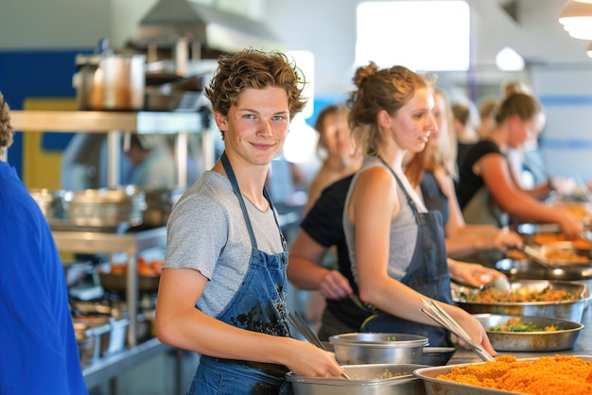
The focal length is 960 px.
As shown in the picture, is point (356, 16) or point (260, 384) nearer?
point (260, 384)

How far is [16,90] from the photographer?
24.9 ft

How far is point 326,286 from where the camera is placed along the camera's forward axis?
275cm

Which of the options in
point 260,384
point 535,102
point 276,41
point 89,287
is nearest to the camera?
point 260,384

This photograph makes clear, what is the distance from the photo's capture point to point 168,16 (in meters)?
7.29

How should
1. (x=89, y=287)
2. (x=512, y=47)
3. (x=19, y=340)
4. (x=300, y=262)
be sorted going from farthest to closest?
1. (x=512, y=47)
2. (x=89, y=287)
3. (x=300, y=262)
4. (x=19, y=340)

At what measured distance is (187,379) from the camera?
5520 millimetres

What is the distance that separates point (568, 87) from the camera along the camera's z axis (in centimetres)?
1085

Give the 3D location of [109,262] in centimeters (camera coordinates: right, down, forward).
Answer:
(-102, 35, 524)

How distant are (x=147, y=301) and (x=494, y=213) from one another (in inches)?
72.9

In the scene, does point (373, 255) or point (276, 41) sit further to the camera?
point (276, 41)

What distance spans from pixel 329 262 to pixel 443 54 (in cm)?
596

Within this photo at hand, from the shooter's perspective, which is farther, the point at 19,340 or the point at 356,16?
the point at 356,16

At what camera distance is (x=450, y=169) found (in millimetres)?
4172

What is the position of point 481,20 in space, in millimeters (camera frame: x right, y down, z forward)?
(2242, -2139, 11594)

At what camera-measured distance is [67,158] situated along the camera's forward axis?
739 cm

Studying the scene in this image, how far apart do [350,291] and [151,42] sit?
494 cm

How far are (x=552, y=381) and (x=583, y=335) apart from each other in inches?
37.0

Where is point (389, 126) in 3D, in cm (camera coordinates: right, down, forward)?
(26, -20, 267)

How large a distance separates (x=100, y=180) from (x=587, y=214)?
370cm

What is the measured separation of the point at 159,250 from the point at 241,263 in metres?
4.12

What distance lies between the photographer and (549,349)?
2.29 metres

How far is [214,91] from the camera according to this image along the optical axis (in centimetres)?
199
